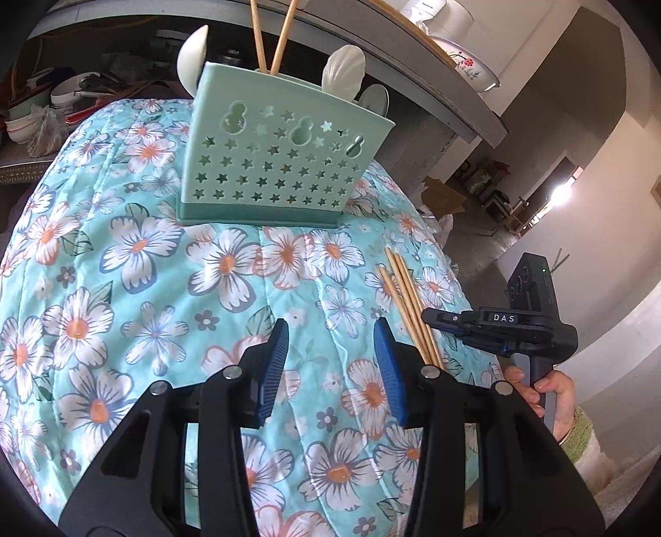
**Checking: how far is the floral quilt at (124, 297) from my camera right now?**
13.5cm

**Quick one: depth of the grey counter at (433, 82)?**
36.4cm

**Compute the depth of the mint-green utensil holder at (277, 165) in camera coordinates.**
20.9cm

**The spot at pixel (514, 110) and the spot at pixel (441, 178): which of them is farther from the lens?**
the spot at pixel (514, 110)

